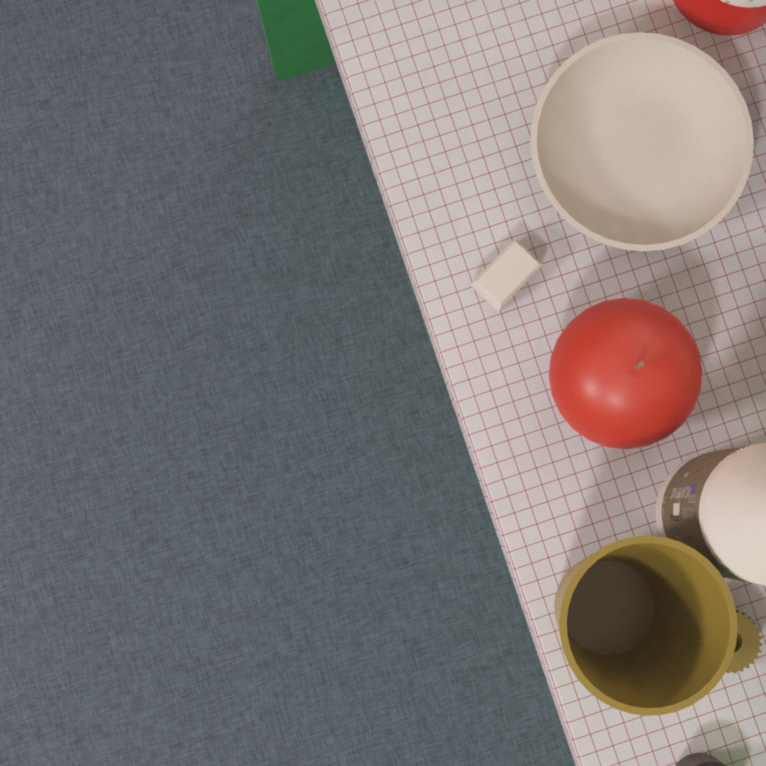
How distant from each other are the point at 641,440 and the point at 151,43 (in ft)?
3.658

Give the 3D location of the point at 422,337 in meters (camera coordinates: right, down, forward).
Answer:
(0.044, -0.051, 1.569)

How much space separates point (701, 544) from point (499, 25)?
27.8cm

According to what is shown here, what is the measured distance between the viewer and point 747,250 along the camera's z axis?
2.260 feet

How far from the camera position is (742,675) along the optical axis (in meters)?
0.670

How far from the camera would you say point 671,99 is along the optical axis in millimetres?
690

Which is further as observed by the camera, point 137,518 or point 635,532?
point 137,518

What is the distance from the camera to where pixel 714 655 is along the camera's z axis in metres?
0.577

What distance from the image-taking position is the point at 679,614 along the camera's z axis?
0.633m

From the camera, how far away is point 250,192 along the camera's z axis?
158.4 centimetres

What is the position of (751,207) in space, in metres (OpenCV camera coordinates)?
(0.180, -0.086, 0.691)

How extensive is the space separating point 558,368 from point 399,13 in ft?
0.657

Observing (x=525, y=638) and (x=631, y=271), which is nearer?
(x=631, y=271)

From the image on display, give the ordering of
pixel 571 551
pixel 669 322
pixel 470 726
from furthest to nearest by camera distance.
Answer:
pixel 470 726, pixel 571 551, pixel 669 322

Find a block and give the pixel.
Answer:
(506,274)

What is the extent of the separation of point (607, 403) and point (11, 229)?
1.102m

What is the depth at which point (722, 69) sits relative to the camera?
0.672 m

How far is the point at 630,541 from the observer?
57.1cm
